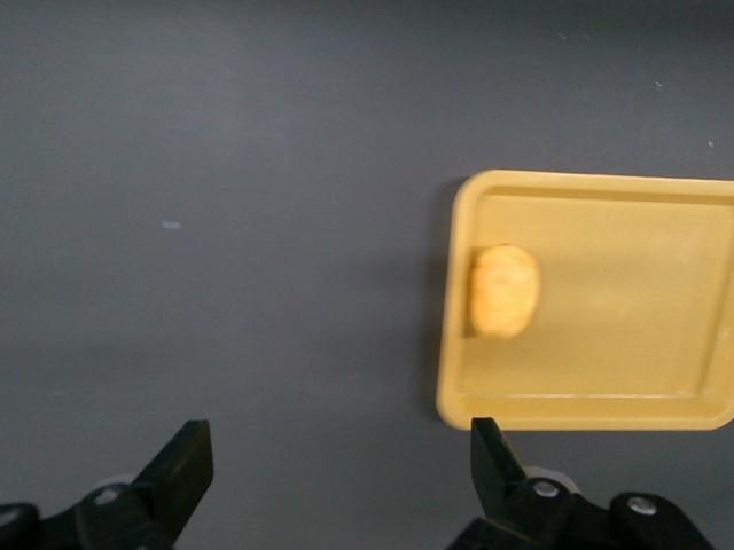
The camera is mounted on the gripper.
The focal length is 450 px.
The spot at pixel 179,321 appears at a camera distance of 44.5 centimetres.
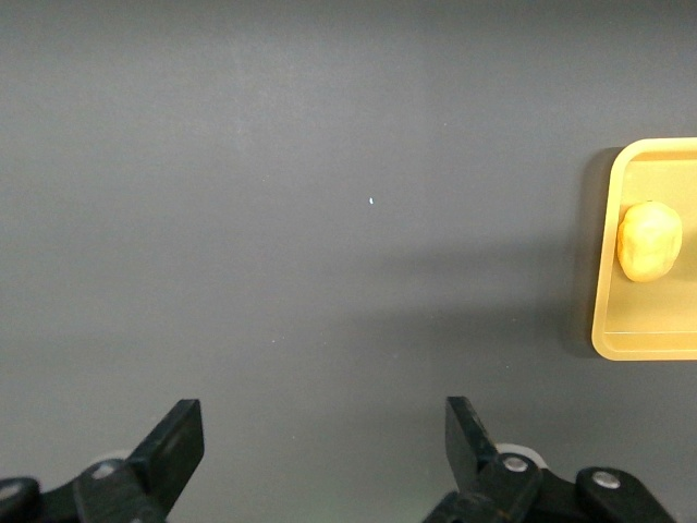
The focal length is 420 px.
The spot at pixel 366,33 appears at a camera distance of 46.2 centimetres.
